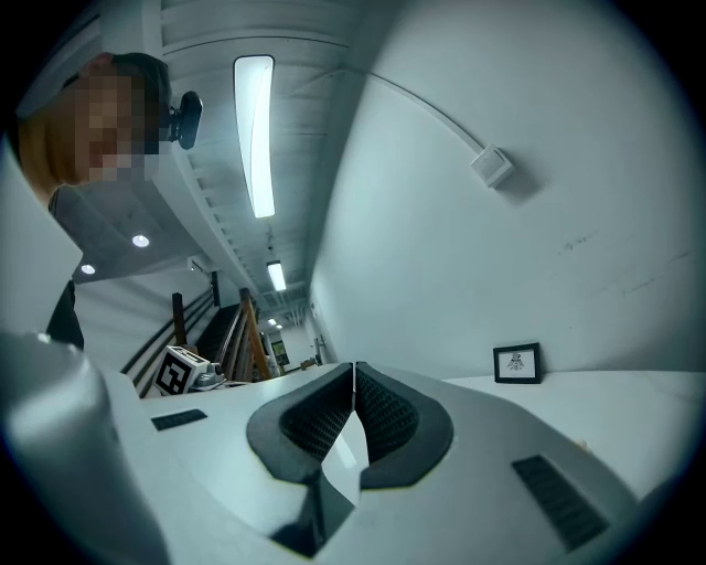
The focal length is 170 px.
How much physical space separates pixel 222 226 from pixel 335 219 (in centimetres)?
136.0

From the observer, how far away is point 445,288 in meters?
0.589

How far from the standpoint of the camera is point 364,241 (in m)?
1.052

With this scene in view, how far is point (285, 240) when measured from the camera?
2329mm

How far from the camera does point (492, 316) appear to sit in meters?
0.431

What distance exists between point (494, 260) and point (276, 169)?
171.2 centimetres

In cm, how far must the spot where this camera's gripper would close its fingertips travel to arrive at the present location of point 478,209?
55.2

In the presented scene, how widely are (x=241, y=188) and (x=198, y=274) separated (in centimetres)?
378.0

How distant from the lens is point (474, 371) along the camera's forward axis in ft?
1.666

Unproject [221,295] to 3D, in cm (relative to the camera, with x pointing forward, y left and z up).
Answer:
(415.8, 382.5, -38.1)

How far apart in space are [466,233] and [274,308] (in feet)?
14.010

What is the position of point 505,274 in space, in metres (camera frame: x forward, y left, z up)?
(0.374, -0.439, 0.023)

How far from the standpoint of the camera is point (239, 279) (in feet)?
7.875

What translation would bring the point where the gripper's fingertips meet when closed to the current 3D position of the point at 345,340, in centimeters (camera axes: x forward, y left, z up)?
(188.1, 6.3, -66.6)

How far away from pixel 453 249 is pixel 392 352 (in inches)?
31.66

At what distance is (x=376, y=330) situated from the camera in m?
1.194

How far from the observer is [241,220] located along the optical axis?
163.5cm

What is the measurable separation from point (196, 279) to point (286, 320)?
263.4 cm

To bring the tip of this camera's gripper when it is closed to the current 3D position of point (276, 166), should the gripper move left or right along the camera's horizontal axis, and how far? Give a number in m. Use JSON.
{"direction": "left", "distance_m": 0.668}

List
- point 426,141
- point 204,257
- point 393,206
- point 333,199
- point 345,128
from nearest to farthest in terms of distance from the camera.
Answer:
point 426,141 → point 393,206 → point 345,128 → point 333,199 → point 204,257

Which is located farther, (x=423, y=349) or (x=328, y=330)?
(x=328, y=330)

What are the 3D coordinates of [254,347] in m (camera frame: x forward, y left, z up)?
(2.375, 1.572, -1.050)

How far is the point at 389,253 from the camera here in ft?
2.793

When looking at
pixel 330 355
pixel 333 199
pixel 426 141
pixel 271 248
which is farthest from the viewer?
pixel 330 355

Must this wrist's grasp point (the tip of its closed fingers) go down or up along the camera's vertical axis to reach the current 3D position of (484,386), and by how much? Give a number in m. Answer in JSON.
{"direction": "down", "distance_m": 0.290}

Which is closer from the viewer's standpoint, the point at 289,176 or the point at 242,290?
the point at 289,176

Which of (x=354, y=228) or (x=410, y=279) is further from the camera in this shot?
(x=354, y=228)
